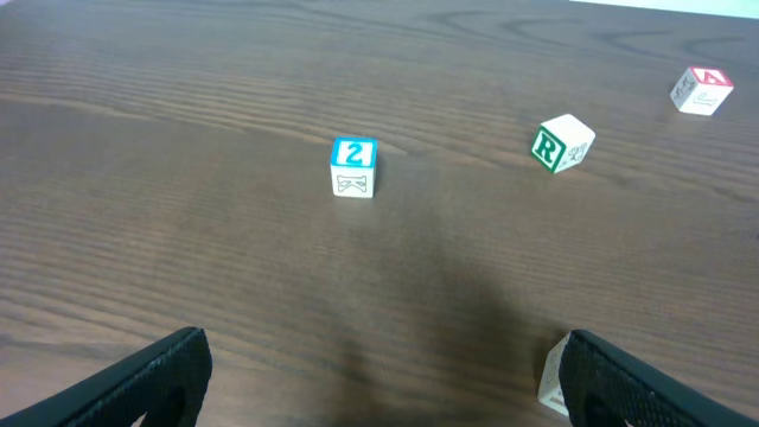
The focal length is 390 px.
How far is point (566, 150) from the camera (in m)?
0.283
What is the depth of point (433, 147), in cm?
31.6
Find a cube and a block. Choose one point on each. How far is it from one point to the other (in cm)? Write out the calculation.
Cube: pixel (354, 150), depth ≈ 26.4 cm
Block: pixel (702, 89), depth ≈ 33.8 cm
Difference across the image ≈ 31.1 cm
Depth difference = 33.8 − 26.4 = 7.4 cm
Straight-line distance = √(difference across the image² + depth difference²) = √(31.1² + 7.4²) = 32.0 cm
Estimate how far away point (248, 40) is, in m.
0.415
